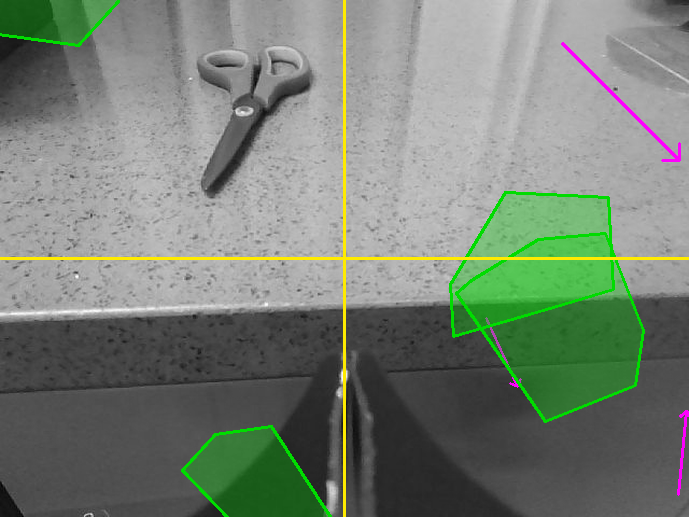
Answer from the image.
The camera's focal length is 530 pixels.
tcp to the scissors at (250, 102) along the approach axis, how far Approx. 0.233 m.
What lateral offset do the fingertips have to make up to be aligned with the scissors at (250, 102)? Left 0.057 m.
